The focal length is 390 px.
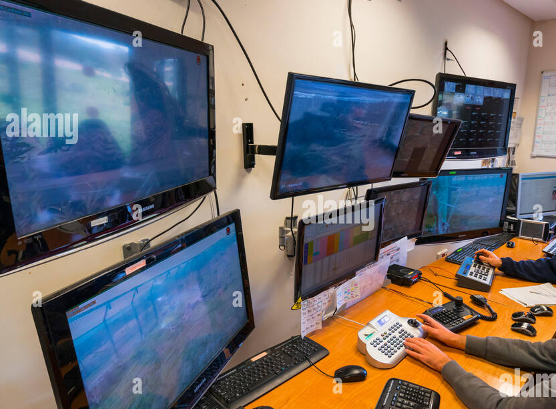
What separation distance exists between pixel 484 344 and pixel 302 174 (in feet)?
3.22

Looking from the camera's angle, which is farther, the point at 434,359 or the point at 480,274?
the point at 480,274

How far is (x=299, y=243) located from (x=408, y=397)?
63 centimetres

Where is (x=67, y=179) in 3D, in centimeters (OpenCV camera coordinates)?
(-39, -4, 82)

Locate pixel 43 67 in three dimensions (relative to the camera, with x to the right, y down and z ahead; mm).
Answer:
(-390, -227, 760)

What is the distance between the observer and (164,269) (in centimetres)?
90

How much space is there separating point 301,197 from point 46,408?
127 cm

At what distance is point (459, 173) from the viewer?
216 centimetres

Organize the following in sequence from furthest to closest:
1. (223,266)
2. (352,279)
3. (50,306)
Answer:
(352,279)
(223,266)
(50,306)

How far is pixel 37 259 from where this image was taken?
75cm

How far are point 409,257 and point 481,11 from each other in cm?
219

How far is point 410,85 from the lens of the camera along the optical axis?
2531mm

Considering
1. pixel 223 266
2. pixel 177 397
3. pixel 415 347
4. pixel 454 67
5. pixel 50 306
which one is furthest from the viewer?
pixel 454 67

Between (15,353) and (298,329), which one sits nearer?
(15,353)

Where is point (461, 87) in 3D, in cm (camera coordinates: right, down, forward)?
(127, -80, 258)

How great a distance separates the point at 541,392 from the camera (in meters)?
0.98

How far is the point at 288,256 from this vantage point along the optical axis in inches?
76.5

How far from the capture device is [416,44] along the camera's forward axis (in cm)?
251

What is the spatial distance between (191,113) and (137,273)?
54 centimetres

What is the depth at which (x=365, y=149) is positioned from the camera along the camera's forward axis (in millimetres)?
1554

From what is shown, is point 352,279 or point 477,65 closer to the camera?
point 352,279

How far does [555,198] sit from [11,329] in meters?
3.76

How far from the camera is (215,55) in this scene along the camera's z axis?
1.57m
